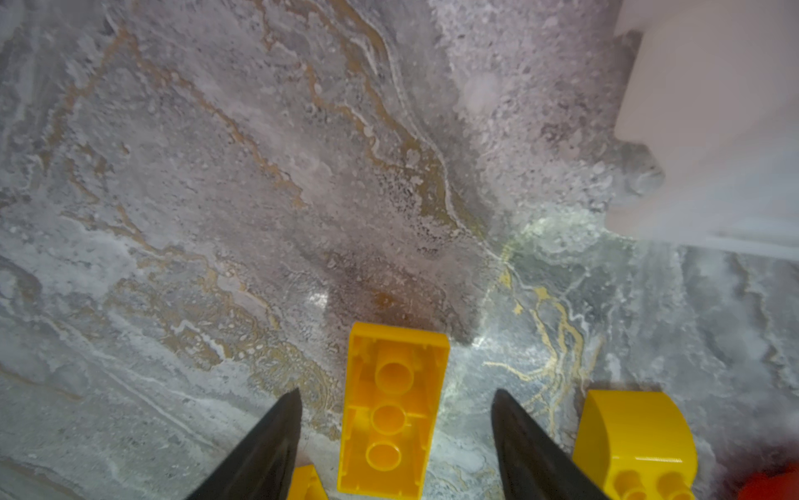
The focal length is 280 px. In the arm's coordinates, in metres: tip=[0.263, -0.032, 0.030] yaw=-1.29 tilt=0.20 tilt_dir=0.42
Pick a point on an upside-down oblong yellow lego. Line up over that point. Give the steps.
Upside-down oblong yellow lego: at (391, 411)
Spot straight below the gripper: (394, 399)
Gap right in the picture ≈ -0.001 m
Gap up in the picture ≈ -0.007 m
Picture right, in the arm's axes = (cos(yaw), sin(yaw)) = (cos(-1.29), sin(-1.29)) = (0.277, -0.961)
Picture up, in the arm's axes = (-sin(yaw), cos(yaw)) = (0.961, 0.277)
Move = gap right * picture right + gap up * picture up = -0.001 * (0.277, -0.961) + (-0.007) * (0.961, 0.277) = (-0.007, -0.001) m
Goal = tip + move = (0.263, -0.032) + (-0.007, -0.001) = (0.256, -0.033) m
Length of the move = sqrt((-0.007)^2 + (-0.001)^2) = 0.007 m
Lined up already (within 0.02 m)? 0.007 < 0.02, so yes
